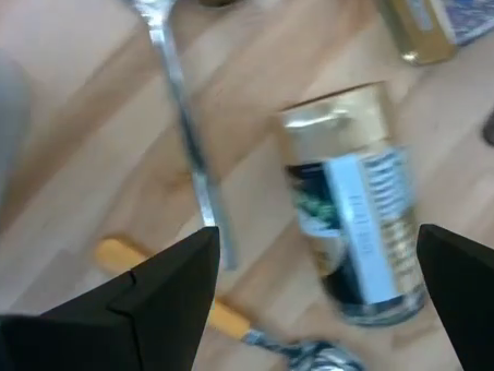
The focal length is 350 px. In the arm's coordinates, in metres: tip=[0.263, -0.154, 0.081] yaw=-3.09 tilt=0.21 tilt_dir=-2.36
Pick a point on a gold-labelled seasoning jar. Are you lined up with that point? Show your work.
Gold-labelled seasoning jar: at (346, 163)
Spot straight below the gripper: (291, 195)
Error right in the image ≈ 0.020 m
Error up in the image ≈ 0.017 m
Image right, in the arm's axes = (cos(yaw), sin(yaw)) = (cos(-3.09), sin(-3.09)) = (-0.999, -0.052)
Image up, in the arm's axes = (-sin(yaw), cos(yaw)) = (0.052, -0.999)
Move = error right × image right + error up × image up = 0.020 × (-0.999, -0.052) + 0.017 × (0.052, -0.999) = (-0.019, -0.018) m
Goal = tip + move = (0.263, -0.154) + (-0.019, -0.018) = (0.244, -0.172) m
Distance to move = √((-0.019)² + (-0.018)²) = 0.026 m
Lined up (within 0.02 m)? 0.026 ≥ 0.02, so no
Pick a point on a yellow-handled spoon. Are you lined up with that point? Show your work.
Yellow-handled spoon: at (317, 355)
Spot straight below the gripper: (291, 195)
Error right in the image ≈ 0.022 m
Error up in the image ≈ -0.115 m
Image right, in the arm's axes = (cos(yaw), sin(yaw)) = (cos(-3.09), sin(-3.09)) = (-0.999, -0.052)
Image up, in the arm's axes = (-sin(yaw), cos(yaw)) = (0.052, -0.999)
Move = error right × image right + error up × image up = 0.022 × (-0.999, -0.052) + (-0.115) × (0.052, -0.999) = (-0.028, 0.114) m
Goal = tip + move = (0.263, -0.154) + (-0.028, 0.114) = (0.235, -0.040) m
Distance to move = √((-0.028)² + 0.114²) = 0.117 m
Lined up (within 0.02 m)? 0.117 ≥ 0.02, so no
